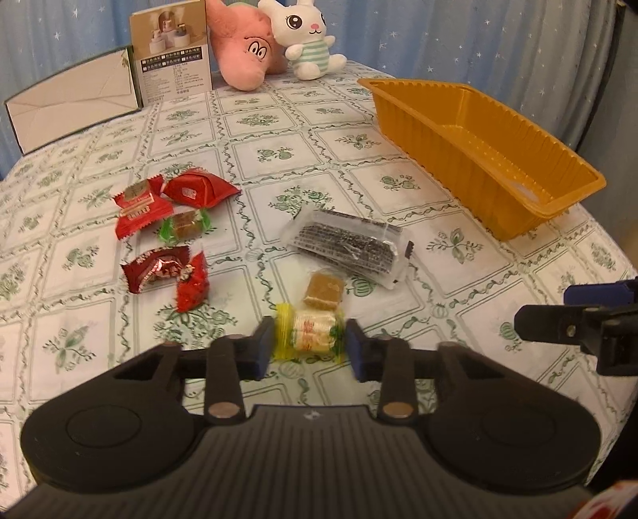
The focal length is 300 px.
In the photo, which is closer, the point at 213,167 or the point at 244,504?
the point at 244,504

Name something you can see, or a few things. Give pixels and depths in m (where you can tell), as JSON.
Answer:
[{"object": "product box", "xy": [172, 52], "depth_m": 0.380}, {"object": "brown cube candy", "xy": [324, 290], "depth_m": 0.174}, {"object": "yellow-wrapped candy", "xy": [311, 335], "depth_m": 0.143}, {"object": "white bunny plush", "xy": [307, 40], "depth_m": 0.432}, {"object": "flat white box", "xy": [72, 108]}, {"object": "pink plush", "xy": [243, 52], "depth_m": 0.421}]

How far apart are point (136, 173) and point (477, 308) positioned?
34.5cm

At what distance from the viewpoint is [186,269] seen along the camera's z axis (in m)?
0.169

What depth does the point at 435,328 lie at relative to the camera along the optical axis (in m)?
0.171

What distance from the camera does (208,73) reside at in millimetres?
435

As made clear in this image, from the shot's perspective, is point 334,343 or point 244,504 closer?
point 244,504

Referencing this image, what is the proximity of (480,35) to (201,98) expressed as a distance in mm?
844

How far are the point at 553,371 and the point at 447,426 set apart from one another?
0.570 feet

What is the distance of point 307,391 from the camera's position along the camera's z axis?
5.74 inches

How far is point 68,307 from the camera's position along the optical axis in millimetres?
166

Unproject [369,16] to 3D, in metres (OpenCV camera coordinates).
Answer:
(0.158, -0.638, 0.611)

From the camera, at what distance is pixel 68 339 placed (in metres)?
0.149

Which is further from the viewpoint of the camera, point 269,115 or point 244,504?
point 269,115

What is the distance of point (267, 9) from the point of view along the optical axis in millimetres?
395

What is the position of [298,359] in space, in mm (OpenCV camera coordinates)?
(-7, 59, 157)

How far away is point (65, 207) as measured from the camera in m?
0.241

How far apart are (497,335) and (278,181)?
22.2cm
